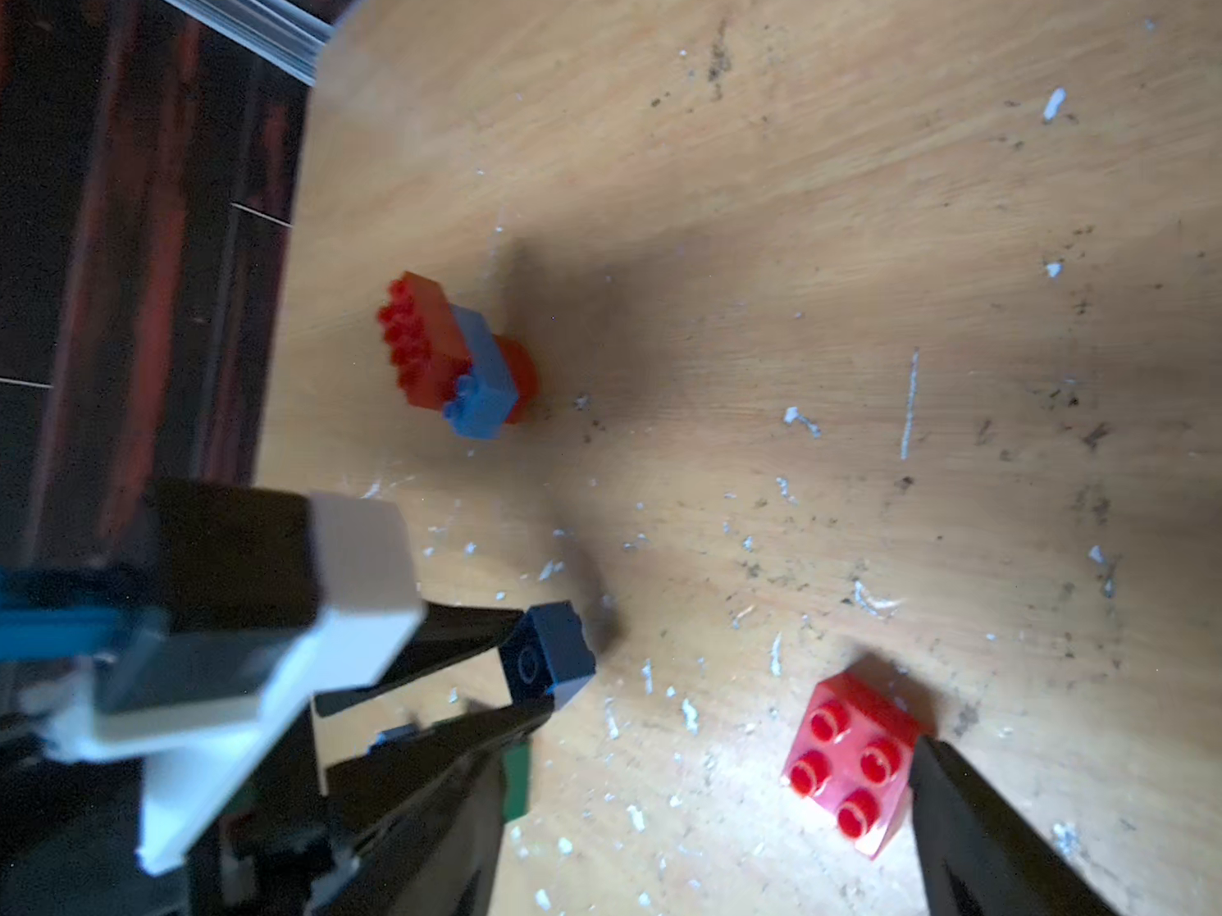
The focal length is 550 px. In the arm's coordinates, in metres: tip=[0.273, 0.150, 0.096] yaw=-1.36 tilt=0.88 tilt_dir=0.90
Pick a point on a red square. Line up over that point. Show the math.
Red square: pixel (850, 763)
Where the gripper would land: (861, 698)
Gap right in the picture ≈ -0.003 m
Gap up in the picture ≈ -0.016 m
Picture right, in the arm's axes = (cos(yaw), sin(yaw)) = (cos(-1.36), sin(-1.36)) = (0.209, -0.978)
Picture up, in the arm's axes = (-sin(yaw), cos(yaw)) = (0.978, 0.209)
Move = gap right · picture right + gap up · picture up = -0.003 · (0.209, -0.978) + (-0.016) · (0.978, 0.209) = (-0.016, 0.000) m
New position = tip + move = (0.273, 0.150) + (-0.016, 0.000) = (0.257, 0.150) m
Distance to move = √((-0.016)² + 0.000²) = 0.016 m
Lined up before moving (within 0.02 m)? 0.016 < 0.02, so yes
